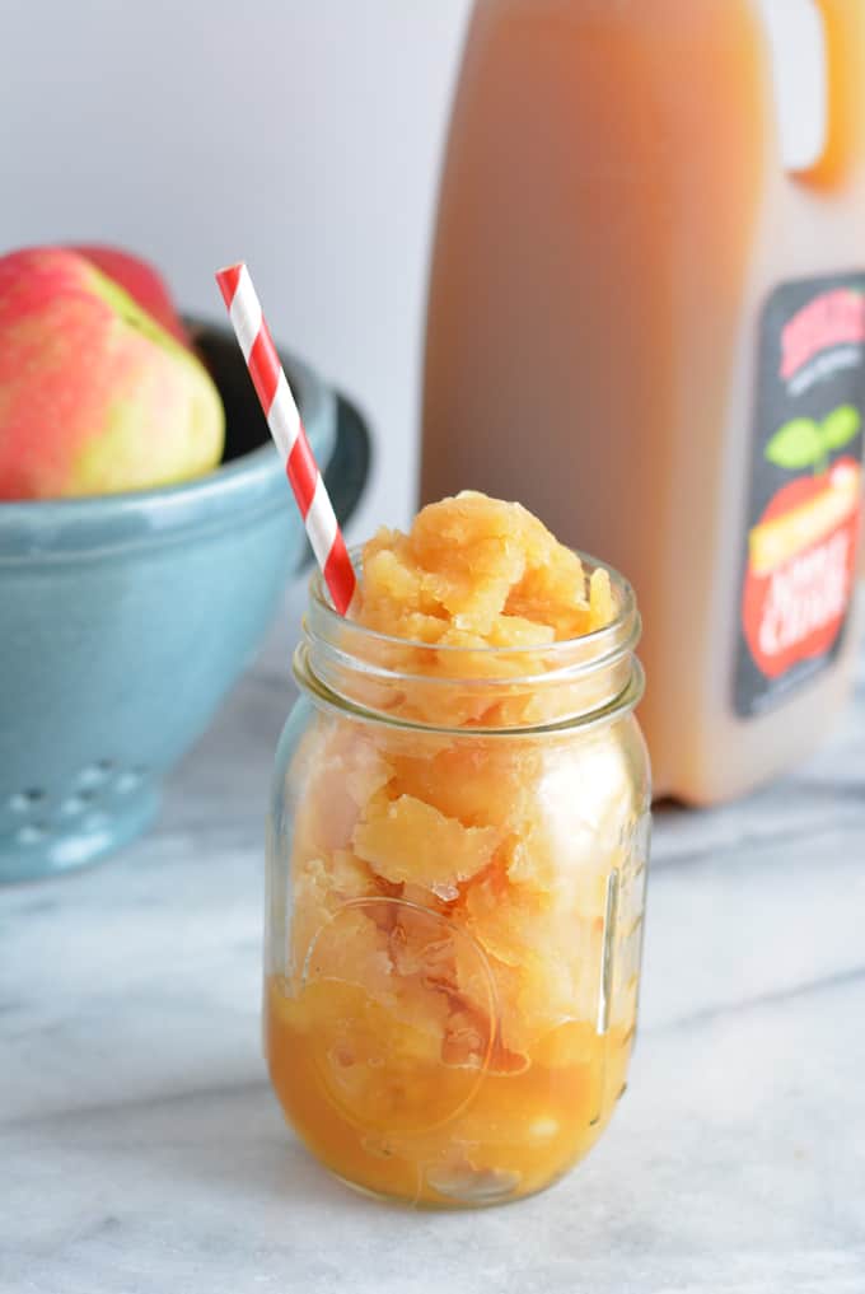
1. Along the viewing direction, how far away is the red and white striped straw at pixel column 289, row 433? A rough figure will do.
Approx. 0.57m
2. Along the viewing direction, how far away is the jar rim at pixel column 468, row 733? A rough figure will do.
Approx. 0.55m
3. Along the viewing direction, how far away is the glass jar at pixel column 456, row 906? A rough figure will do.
Approx. 0.56m
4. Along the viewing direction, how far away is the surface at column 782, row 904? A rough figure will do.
Approx. 0.73m
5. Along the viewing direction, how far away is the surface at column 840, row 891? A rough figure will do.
Approx. 0.73m
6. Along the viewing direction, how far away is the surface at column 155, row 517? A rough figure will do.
Approx. 0.65m
